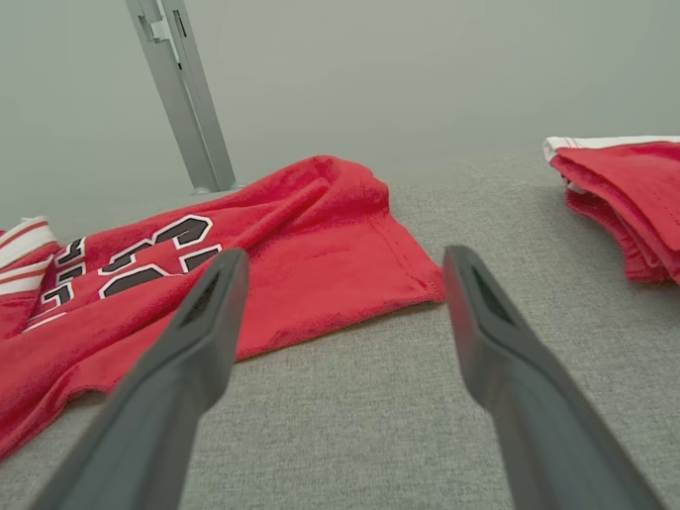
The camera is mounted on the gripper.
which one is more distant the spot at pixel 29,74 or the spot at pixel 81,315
the spot at pixel 29,74
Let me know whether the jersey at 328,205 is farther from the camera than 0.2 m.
yes
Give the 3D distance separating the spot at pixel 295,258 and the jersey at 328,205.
0.051 m
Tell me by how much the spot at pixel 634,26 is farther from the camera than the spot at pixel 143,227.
0.277 m
